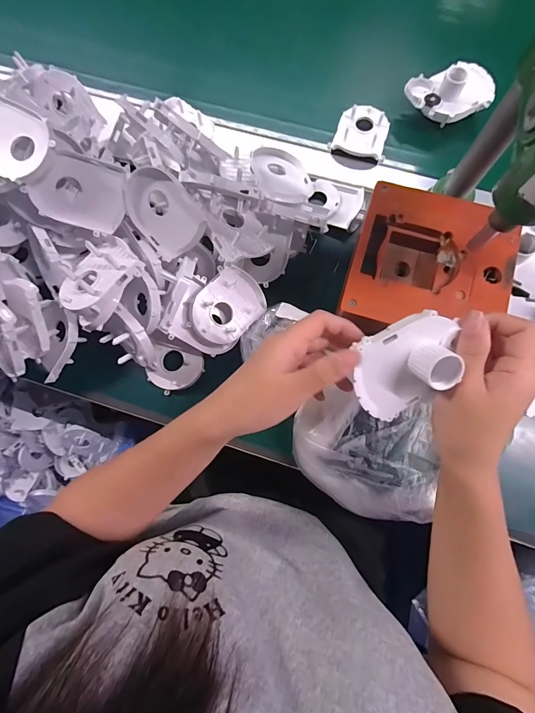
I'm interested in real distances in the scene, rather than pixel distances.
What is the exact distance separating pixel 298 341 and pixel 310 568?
0.212m

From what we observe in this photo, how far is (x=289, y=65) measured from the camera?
132.5 cm

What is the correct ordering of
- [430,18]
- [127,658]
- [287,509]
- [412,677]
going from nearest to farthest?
[127,658], [412,677], [287,509], [430,18]

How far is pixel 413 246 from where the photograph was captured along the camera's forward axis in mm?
360

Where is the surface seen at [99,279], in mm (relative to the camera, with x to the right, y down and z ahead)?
(-160, -73, 325)

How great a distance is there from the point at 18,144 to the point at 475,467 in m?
0.476

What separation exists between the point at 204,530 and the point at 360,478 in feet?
0.512

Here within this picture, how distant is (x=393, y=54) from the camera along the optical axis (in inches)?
49.46

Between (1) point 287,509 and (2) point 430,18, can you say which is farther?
(2) point 430,18

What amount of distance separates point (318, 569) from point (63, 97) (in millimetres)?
607

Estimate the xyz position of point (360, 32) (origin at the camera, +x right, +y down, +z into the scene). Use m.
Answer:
(0.330, -1.153, 1.216)

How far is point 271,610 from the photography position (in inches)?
10.21

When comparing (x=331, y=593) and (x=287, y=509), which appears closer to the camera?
(x=331, y=593)

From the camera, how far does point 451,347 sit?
0.825 ft

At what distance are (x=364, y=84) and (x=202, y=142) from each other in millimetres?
1355

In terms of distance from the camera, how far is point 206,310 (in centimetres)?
35.9

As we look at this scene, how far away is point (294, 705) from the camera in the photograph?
0.203 m

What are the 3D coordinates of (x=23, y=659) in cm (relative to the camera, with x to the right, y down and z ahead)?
(-12.8, 15.8, 17.8)

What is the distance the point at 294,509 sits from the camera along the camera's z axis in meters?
0.405

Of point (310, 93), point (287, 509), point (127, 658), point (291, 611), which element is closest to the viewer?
point (127, 658)

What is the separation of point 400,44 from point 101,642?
1.758 m

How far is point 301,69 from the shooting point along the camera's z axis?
1.337 metres

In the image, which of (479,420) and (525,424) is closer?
(479,420)
